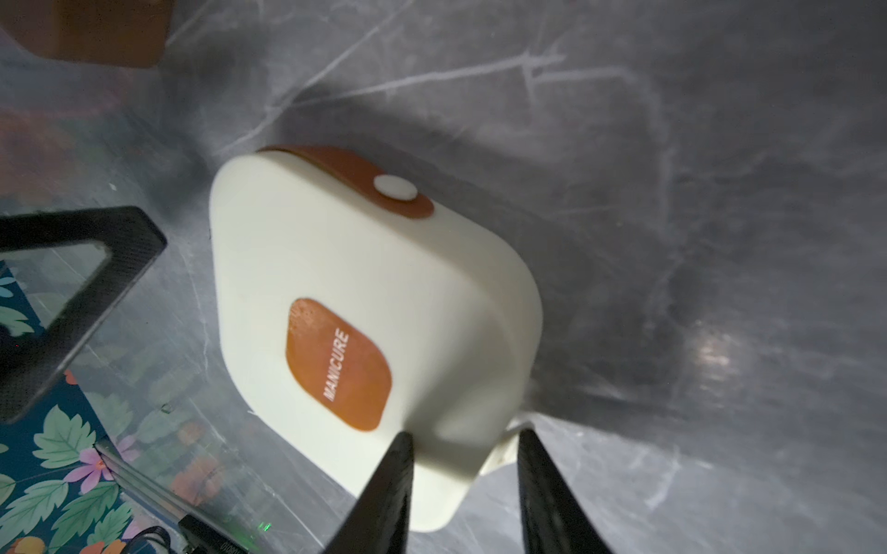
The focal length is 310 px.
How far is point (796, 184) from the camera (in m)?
0.061
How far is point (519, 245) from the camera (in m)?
0.088
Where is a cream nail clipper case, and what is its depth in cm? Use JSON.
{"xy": [365, 298], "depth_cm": 8.0}
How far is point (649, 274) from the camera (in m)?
0.077
